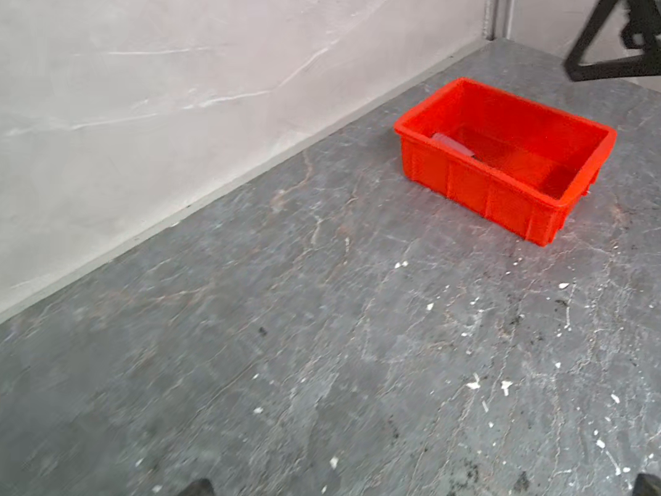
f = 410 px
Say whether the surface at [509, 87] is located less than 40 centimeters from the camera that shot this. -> No.
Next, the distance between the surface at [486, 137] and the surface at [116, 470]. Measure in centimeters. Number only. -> 47.3
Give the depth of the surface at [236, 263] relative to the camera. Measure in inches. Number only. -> 17.2
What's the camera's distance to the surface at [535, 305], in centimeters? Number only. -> 33.1
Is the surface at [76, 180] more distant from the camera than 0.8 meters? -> No.
